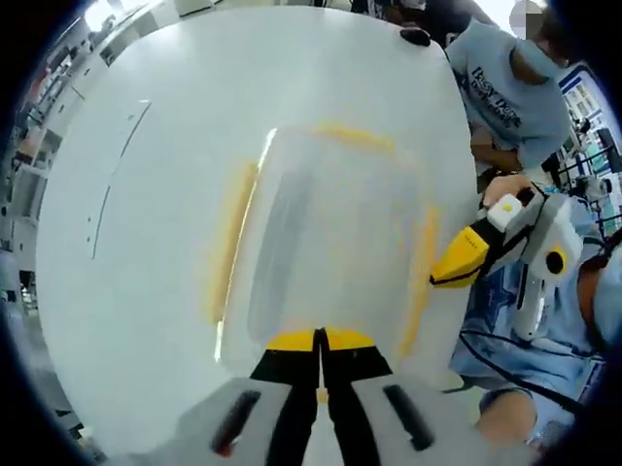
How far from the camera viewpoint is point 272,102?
23.1 centimetres

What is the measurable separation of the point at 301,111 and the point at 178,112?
19.7 centimetres

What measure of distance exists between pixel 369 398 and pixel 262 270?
17.3cm

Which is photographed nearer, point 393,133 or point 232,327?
point 232,327

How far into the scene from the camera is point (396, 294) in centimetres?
20.6

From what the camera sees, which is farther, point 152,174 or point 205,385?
point 152,174

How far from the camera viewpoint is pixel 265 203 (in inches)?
8.31

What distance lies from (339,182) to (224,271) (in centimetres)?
15.6

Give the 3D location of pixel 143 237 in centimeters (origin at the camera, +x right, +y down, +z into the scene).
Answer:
(-22.4, 0.7, 19.4)

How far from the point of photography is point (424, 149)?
23.5cm

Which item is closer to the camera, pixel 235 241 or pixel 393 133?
pixel 235 241

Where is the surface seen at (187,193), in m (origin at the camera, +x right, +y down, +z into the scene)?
(-0.155, -0.046, 0.207)

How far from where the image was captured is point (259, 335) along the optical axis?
19.1cm

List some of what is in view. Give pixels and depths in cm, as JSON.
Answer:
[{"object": "table", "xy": [146, 243], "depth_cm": 19.4}]

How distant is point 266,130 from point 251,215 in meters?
0.11

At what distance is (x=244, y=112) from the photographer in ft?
0.74

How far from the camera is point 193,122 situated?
221 millimetres

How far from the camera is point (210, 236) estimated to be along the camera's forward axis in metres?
0.20
